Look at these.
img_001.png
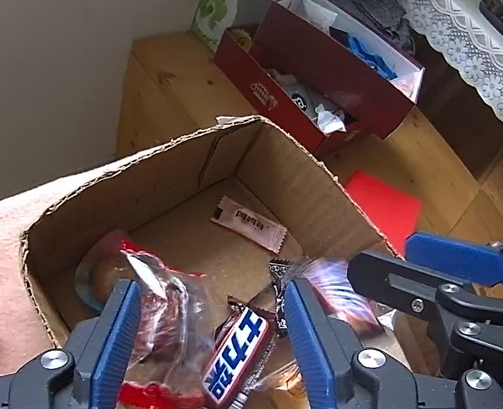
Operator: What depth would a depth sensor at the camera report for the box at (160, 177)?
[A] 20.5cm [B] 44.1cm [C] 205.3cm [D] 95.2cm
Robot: A
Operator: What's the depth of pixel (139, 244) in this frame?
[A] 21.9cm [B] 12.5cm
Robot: A
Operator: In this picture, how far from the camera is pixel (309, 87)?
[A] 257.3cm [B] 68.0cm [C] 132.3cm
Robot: B
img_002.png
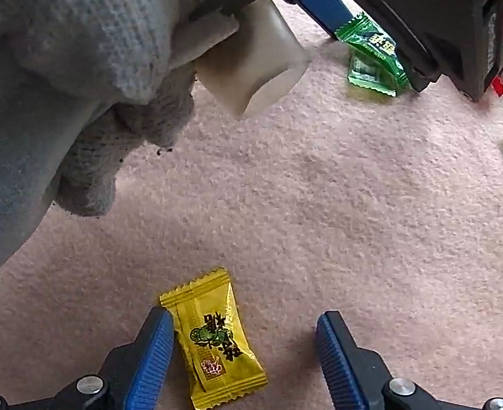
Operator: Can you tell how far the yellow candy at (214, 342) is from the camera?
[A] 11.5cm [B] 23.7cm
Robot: A
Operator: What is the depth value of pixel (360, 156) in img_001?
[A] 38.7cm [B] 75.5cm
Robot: B
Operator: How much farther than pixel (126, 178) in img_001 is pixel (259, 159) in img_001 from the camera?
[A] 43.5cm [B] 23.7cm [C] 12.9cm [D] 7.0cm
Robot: D
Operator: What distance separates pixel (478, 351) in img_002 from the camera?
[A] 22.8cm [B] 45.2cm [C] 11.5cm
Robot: C
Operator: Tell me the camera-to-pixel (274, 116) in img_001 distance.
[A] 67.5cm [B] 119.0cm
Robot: A
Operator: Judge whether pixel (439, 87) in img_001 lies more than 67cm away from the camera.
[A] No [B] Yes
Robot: B
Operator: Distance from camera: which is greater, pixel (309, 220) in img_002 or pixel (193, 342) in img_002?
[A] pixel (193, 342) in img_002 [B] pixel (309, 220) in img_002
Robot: B
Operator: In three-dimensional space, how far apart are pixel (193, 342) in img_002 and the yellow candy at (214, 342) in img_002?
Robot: 0.7cm
